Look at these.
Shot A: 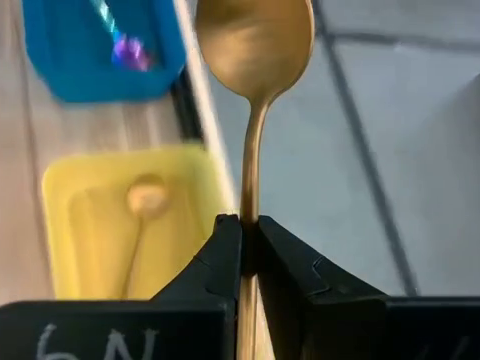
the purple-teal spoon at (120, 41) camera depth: 313 mm.
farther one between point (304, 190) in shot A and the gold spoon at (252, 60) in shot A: Point (304, 190) in shot A.
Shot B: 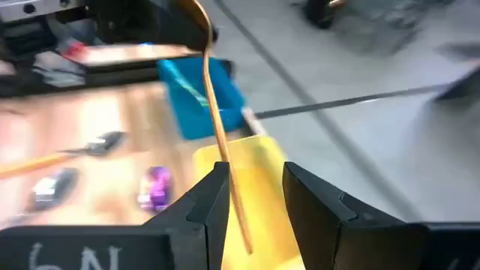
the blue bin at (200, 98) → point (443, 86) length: 3064 mm.
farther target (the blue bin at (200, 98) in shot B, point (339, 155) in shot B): Point (339, 155) in shot B.
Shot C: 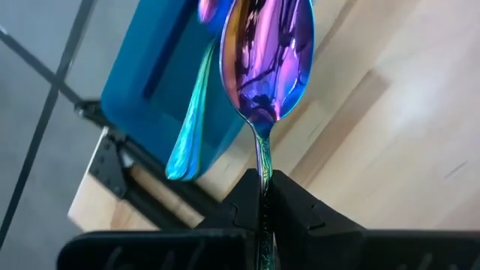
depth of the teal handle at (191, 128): 217 mm.
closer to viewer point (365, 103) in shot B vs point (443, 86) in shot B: Point (365, 103) in shot B.
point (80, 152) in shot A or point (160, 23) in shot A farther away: Point (160, 23) in shot A.
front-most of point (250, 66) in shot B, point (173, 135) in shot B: Point (173, 135) in shot B.
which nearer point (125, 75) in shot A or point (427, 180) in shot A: Point (125, 75) in shot A.
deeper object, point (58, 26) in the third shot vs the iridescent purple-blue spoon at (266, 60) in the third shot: Point (58, 26) in the third shot.
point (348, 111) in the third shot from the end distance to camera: 1606 mm.
